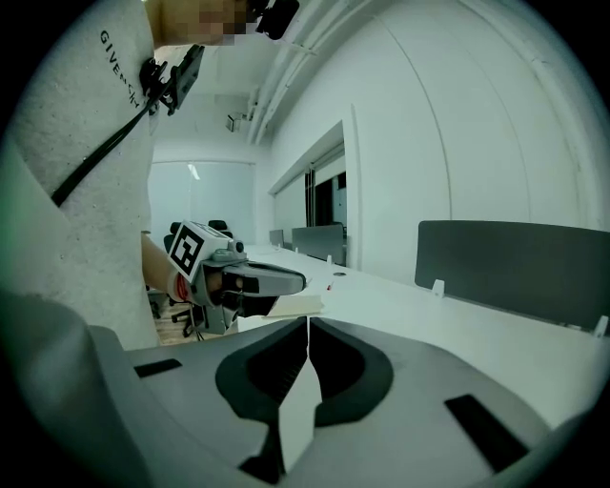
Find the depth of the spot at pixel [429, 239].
It's roughly 41 centimetres from the lens.
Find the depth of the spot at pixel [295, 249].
It's roughly 150 centimetres from the lens.
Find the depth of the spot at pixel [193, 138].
It's roughly 195 centimetres from the lens.
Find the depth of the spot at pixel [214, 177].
It's roughly 228 centimetres from the lens.
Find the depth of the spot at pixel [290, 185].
It's roughly 213 centimetres from the lens.
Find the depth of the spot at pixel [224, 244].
It's roughly 20 centimetres from the lens.
